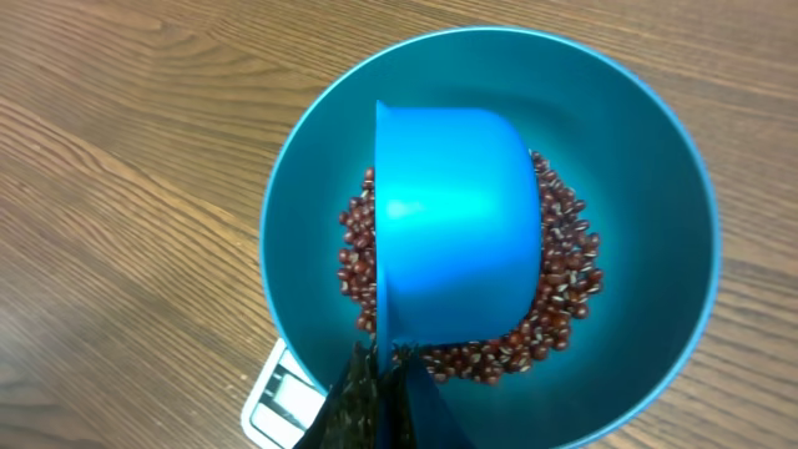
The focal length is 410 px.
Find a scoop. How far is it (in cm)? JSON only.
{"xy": [455, 182], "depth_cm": 10.7}
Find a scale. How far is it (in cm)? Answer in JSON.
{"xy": [283, 403], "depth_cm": 22.7}
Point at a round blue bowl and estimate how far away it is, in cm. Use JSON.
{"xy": [589, 116], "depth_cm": 18.2}
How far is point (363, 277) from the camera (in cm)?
20.2
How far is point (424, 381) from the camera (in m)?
0.075
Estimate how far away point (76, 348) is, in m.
0.277
